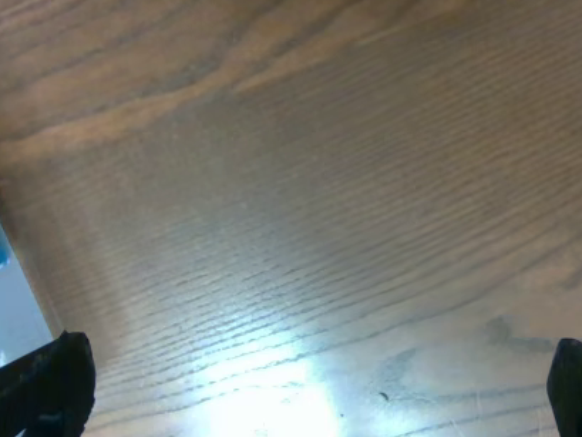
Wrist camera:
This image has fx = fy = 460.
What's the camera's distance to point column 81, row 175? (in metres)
Point column 81, row 175 sits about 0.276 metres away.
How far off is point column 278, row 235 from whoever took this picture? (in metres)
0.276 metres.
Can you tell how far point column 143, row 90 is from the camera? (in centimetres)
Its depth is about 26.6 centimetres.
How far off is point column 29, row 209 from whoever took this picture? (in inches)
Close to 11.1 inches.
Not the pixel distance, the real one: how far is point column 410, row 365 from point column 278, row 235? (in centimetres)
Roughly 11.6 centimetres in a straight line.
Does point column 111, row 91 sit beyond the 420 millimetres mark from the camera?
nope
